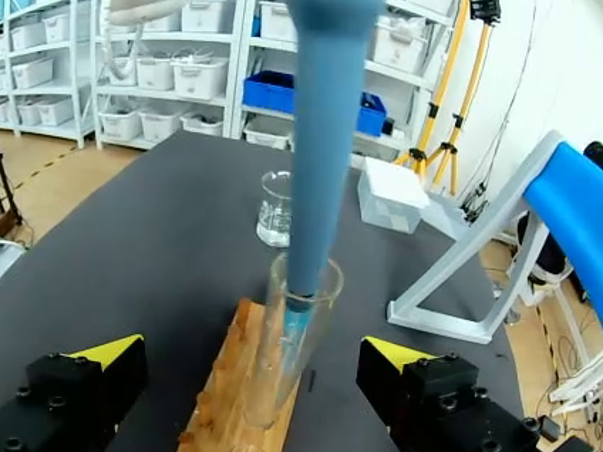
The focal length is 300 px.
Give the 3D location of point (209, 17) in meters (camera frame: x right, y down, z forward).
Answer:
(-0.498, -1.274, 1.436)

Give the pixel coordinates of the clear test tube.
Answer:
[295, 339]

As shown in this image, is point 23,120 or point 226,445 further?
point 23,120

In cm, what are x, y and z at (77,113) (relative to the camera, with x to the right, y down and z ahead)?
(-179.3, -96.9, 183.1)

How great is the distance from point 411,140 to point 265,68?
3.901ft

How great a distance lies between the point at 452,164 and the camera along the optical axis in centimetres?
181.7

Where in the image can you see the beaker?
(278, 208)

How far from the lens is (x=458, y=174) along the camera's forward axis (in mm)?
2253

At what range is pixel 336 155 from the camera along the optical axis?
6.3cm

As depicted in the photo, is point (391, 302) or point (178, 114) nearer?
point (391, 302)

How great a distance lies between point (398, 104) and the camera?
2.06 meters

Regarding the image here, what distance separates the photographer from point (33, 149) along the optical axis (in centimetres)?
185.7

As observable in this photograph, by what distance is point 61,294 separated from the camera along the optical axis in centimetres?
25.4

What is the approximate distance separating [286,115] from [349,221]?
137.2 centimetres

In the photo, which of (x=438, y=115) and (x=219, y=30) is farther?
(x=438, y=115)

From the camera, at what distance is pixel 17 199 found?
1.34 m

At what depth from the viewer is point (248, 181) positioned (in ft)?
1.72

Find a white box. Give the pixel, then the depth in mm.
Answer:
(390, 196), 464 mm

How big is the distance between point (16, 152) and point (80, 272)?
9.478 ft

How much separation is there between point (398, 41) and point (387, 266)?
148.3cm
